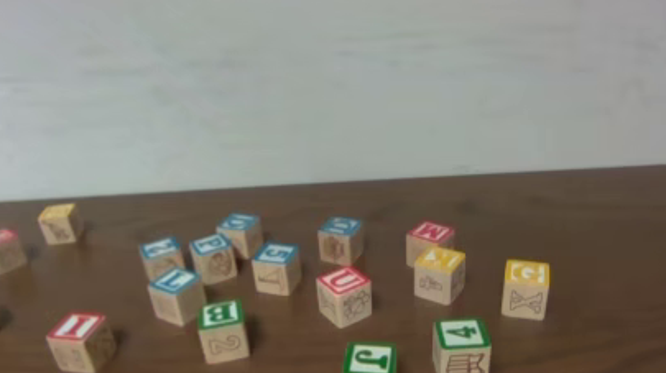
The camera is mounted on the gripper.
the yellow-faced cube seen at (525,293) span across	3.0 cm.
range to the red-faced cube seen at (83,347)	35.8 cm.
